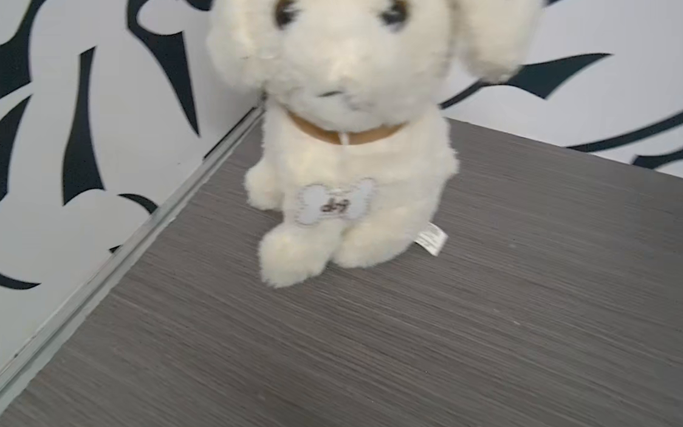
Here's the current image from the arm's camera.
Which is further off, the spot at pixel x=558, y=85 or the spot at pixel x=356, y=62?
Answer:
The spot at pixel x=558, y=85, by depth.
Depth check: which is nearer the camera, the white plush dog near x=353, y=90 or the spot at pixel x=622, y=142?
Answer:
That would be the white plush dog near x=353, y=90.
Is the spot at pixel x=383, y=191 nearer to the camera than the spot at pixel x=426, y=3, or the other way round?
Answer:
The spot at pixel x=426, y=3 is the nearer one.
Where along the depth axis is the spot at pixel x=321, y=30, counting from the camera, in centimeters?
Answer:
Looks like 20.5 cm.
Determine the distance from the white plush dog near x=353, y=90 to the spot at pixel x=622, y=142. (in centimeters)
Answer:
That's roughly 37.3 cm.
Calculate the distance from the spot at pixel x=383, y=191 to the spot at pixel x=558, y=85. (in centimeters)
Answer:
Straight line: 27.0 cm.
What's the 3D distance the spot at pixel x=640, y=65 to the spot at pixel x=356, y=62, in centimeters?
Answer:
I get 34.7 cm.
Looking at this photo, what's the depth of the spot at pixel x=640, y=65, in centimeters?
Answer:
The spot at pixel x=640, y=65 sits about 43.8 cm away.
